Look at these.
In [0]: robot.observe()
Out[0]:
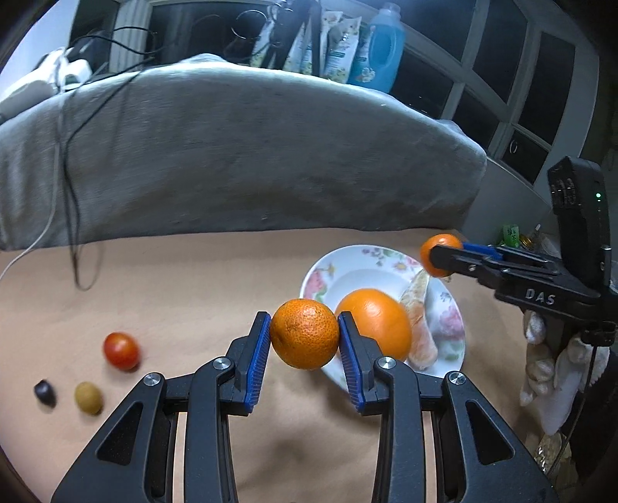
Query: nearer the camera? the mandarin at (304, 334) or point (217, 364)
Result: point (217, 364)
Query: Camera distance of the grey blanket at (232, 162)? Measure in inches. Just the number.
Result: 8.6
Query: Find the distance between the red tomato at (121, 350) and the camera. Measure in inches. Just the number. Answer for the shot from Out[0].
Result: 5.1
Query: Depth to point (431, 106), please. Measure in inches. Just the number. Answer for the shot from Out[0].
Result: 39.1
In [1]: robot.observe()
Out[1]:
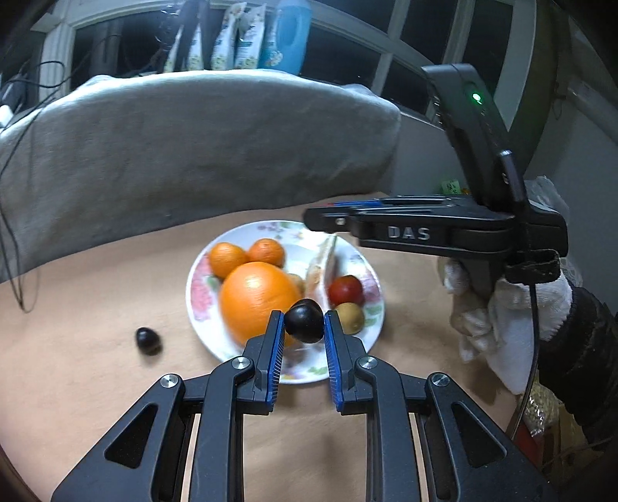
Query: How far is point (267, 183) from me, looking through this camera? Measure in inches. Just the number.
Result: 12.3
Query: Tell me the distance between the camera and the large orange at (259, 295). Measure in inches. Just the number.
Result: 6.2
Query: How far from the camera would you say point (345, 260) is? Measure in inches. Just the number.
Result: 9.9
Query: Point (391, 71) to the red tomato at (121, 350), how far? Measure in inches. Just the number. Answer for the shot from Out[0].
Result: 27.0
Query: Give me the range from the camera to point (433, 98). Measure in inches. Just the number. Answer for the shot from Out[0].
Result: 37.6
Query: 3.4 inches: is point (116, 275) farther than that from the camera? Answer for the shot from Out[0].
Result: yes
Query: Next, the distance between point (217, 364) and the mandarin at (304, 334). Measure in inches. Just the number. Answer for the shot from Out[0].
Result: 1.6
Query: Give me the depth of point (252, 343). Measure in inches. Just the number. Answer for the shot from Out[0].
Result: 3.4
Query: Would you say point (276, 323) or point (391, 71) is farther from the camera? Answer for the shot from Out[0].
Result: point (391, 71)
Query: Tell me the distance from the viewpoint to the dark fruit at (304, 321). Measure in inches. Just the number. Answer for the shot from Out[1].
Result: 4.5
